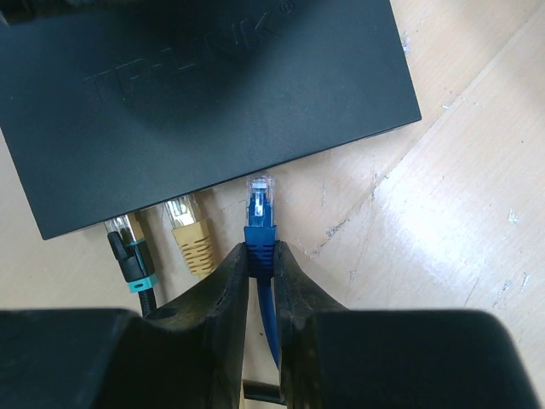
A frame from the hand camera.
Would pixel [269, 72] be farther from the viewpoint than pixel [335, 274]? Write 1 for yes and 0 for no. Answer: 0
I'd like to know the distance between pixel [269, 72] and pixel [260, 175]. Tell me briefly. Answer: Somewhere around 39 mm.
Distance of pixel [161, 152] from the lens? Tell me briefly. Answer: 128 mm.
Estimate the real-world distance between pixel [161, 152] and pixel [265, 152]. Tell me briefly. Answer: That's roughly 40 mm.
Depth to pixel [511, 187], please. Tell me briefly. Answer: Close to 144 mm.
